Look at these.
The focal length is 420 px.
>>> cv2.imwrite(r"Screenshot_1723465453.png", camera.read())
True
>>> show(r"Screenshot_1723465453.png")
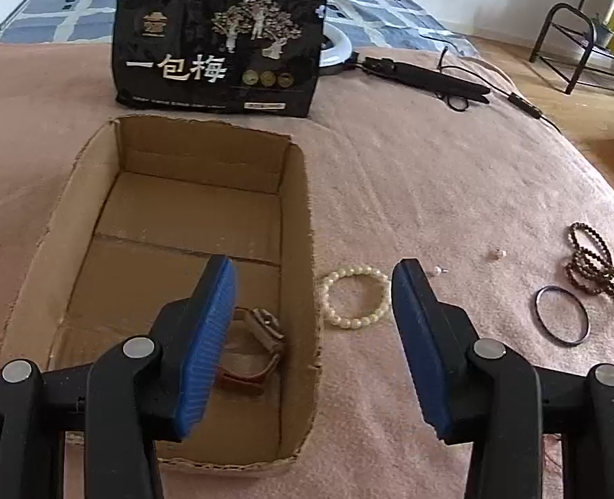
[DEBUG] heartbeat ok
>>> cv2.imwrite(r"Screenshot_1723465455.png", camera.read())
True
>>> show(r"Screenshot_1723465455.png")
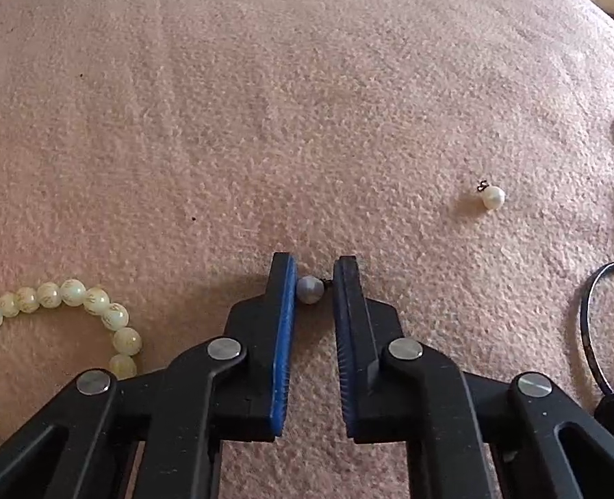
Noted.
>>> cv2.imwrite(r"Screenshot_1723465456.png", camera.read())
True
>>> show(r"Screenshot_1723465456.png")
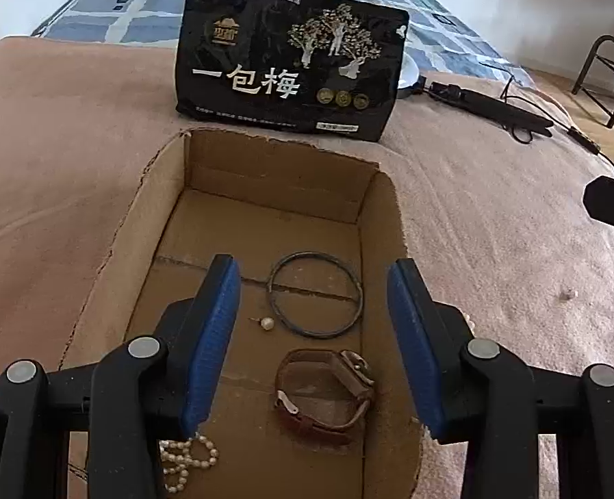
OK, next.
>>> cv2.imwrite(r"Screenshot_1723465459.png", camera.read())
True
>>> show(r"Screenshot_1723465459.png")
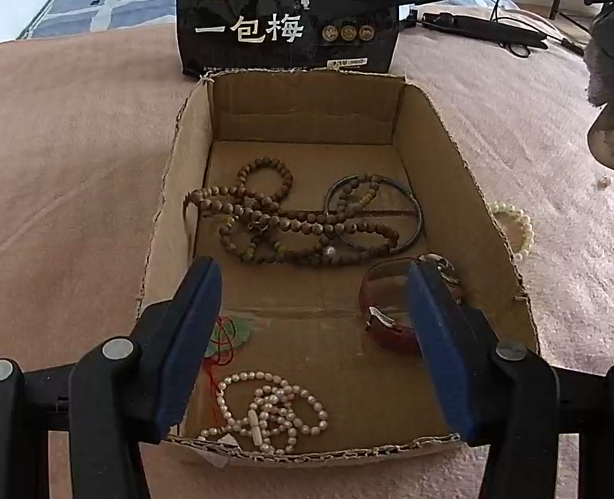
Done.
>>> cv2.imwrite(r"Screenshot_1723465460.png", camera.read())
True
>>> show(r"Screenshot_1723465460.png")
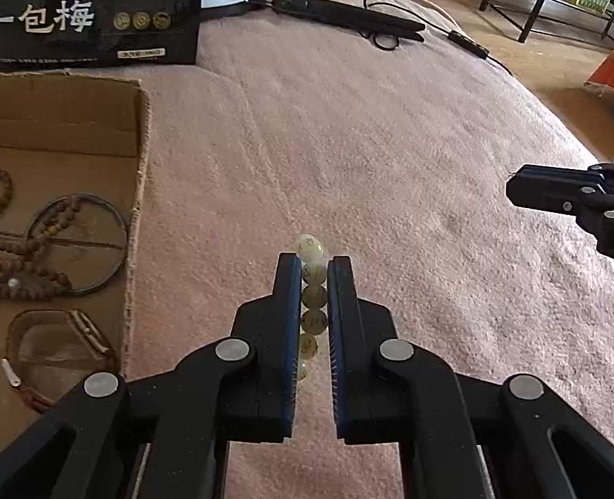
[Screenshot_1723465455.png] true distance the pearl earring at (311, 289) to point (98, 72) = 13.2 centimetres.
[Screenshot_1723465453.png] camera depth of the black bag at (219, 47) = 41.2 centimetres.
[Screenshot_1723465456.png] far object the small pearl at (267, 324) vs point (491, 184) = Point (491, 184).
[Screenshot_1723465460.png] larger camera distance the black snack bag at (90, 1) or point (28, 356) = The black snack bag at (90, 1).
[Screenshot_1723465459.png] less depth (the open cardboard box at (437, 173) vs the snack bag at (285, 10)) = The open cardboard box.
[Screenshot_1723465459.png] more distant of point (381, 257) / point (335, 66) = Point (335, 66).
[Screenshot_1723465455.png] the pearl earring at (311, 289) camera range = 12.4 centimetres.
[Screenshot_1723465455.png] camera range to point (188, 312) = 11.9 centimetres.
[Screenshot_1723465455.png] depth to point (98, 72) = 15.8 centimetres.
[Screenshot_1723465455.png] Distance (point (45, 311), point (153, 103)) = 9.2 centimetres.
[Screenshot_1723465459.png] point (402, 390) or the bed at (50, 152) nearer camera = Point (402, 390).
